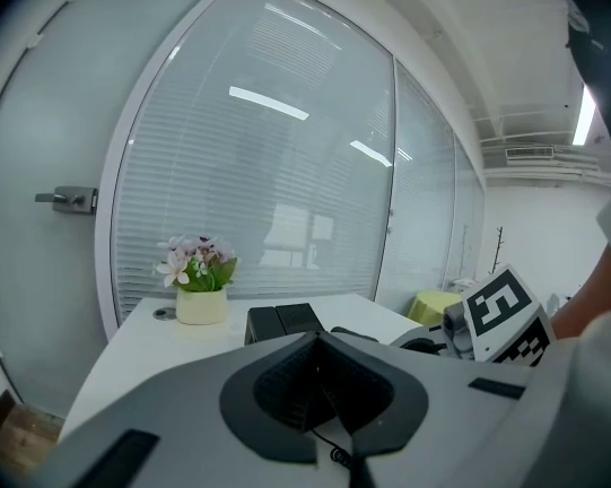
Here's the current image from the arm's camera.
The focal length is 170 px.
Measured in 3D, the distance from the point at (310,287) to the point at (202,151) is 58 cm.
From the lens, the point at (182,275) is about 28 cm away.
The distance between the lens and the point at (242,247) is 52 cm.
Between the point at (272,99) and the point at (312,235), the distance is 50 cm.
Between the point at (202,151) and the point at (310,287), the nearer to the camera turns out to be the point at (202,151).
A string stretched from the point at (337,252) to the point at (182,275) would measure 53 cm.
The range from the camera to the point at (272,99) is 49 cm.
